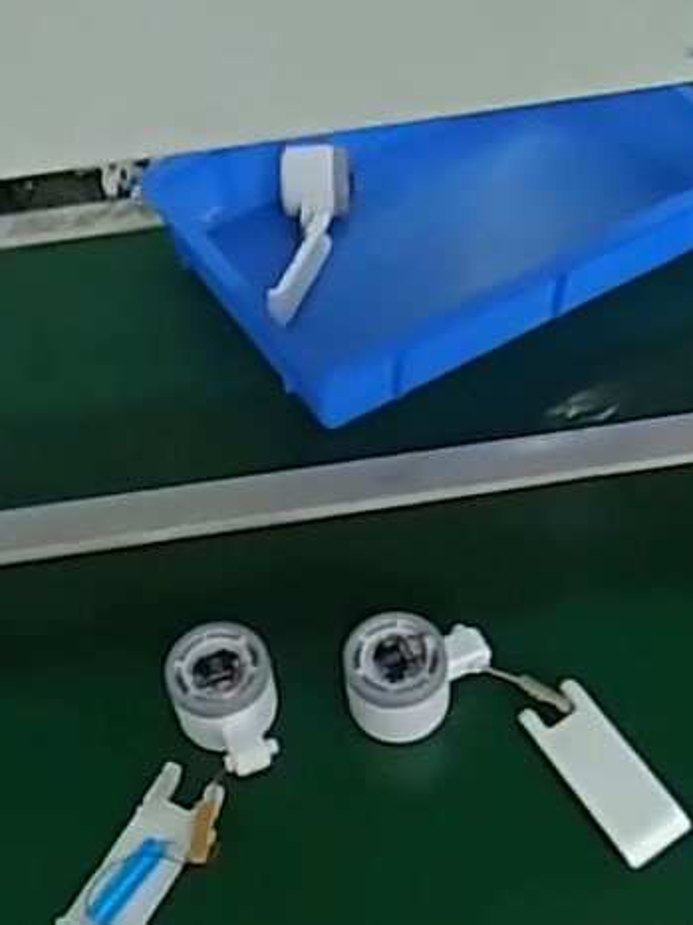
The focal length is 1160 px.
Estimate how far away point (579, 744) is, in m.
0.63
